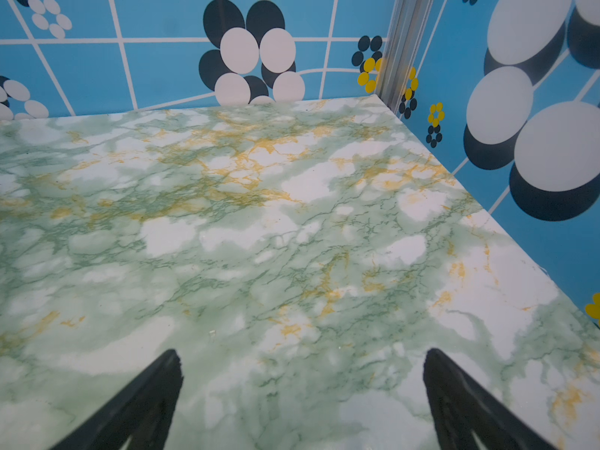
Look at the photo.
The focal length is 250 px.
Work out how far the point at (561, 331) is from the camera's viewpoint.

18.7 cm

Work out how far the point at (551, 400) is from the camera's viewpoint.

15.9 cm

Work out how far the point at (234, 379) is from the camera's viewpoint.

15.4 cm

